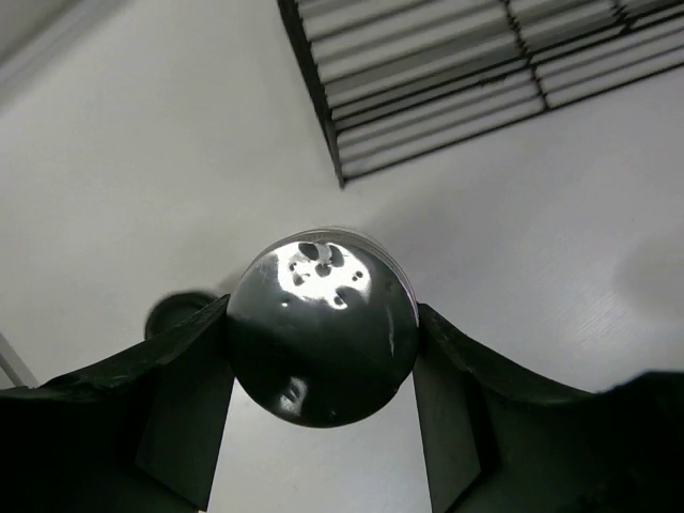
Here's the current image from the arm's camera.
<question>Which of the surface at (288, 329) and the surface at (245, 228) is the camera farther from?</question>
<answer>the surface at (245, 228)</answer>
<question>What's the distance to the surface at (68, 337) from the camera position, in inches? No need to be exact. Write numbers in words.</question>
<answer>sixteen inches</answer>
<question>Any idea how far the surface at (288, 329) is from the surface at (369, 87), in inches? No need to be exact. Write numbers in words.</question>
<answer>fourteen inches</answer>
